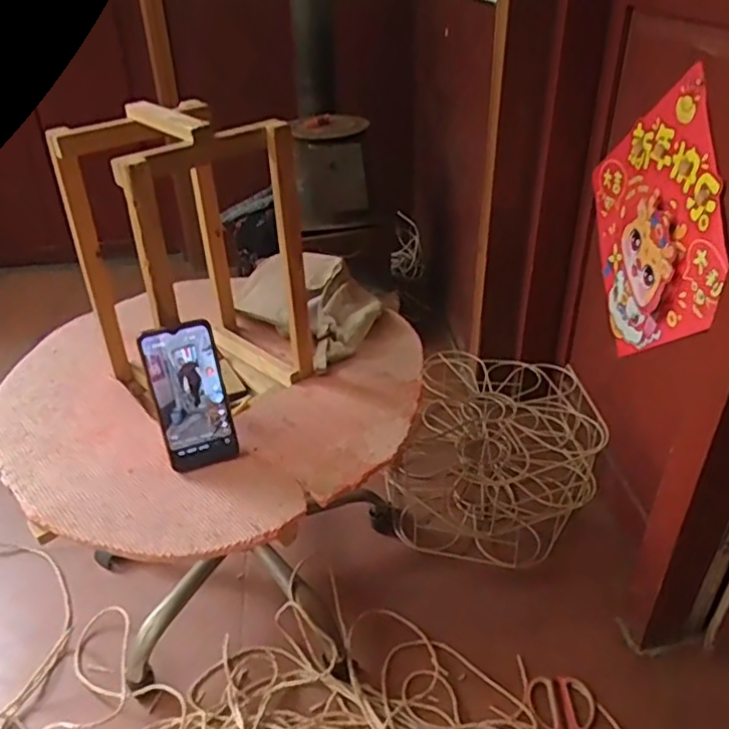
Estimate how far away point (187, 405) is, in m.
0.69
